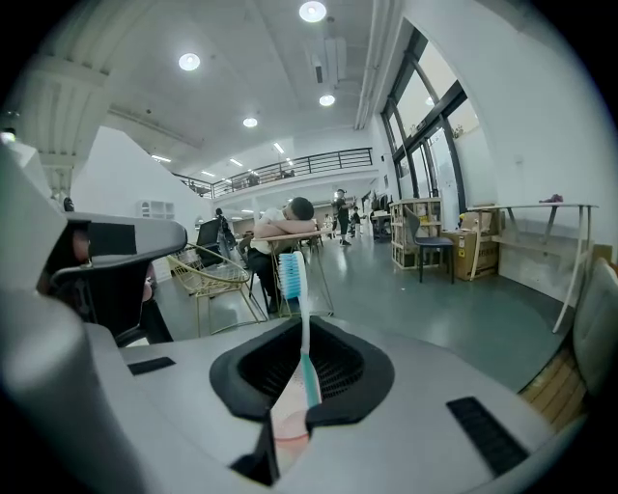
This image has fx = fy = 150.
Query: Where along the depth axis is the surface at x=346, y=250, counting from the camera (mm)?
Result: 3435 mm
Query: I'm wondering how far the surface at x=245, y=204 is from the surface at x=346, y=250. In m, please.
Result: 4.834 m
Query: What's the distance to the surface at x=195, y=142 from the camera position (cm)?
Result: 461.9 cm
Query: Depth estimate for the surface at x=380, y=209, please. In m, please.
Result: 4.229 m
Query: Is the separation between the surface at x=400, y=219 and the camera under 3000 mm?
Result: Yes
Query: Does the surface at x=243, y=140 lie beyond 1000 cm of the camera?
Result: No
